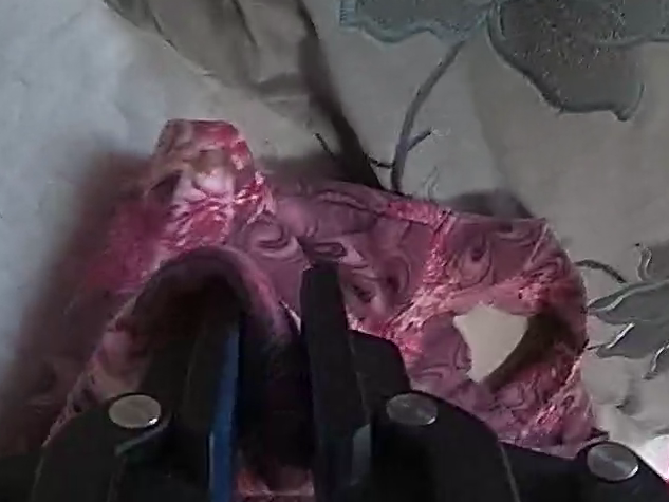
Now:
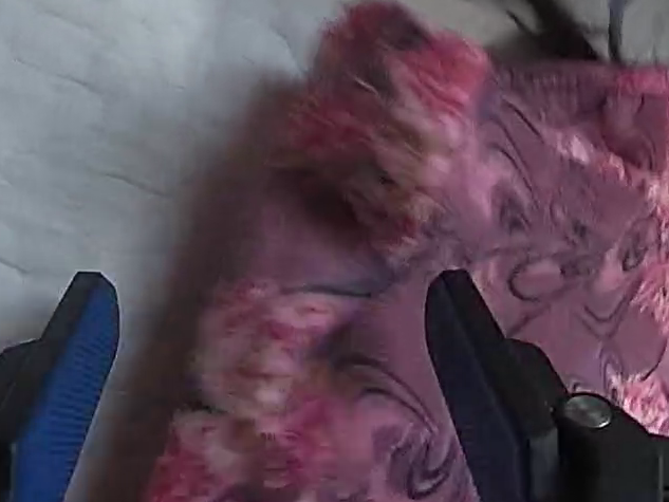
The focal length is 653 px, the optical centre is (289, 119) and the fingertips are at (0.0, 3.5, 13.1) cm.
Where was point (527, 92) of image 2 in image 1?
[312, 204]
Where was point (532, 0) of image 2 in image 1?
[337, 129]
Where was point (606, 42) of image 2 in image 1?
[389, 175]
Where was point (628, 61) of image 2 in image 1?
[405, 194]
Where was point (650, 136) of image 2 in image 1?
[411, 257]
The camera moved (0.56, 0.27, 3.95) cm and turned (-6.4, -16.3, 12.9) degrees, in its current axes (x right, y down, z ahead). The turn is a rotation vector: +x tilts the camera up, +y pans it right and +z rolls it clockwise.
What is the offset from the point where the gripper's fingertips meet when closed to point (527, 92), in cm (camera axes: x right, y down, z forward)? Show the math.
Same point in image 1: (312, 204)
Lens distortion: too large to triangulate
Depth ≈ 16.6 cm
Right of the camera ≈ 6.4 cm
Down from the camera ≈ -0.7 cm
Offset = (right, down, depth) − fingertips = (6.4, -0.7, 16.6) − (0.0, 3.5, 13.1) = (6.4, -4.2, 3.5) cm
Would closing now pinch that exact spot? no
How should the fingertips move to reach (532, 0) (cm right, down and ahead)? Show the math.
Same point in image 1: (337, 129)
Lens distortion: too large to triangulate
Depth ≈ 18.3 cm
Right of the camera ≈ 7.2 cm
Down from the camera ≈ -3.5 cm
Offset = (right, down, depth) − fingertips = (7.2, -3.5, 18.3) − (0.0, 3.5, 13.1) = (7.2, -7.0, 5.2) cm
Would closing now pinch that exact spot? no
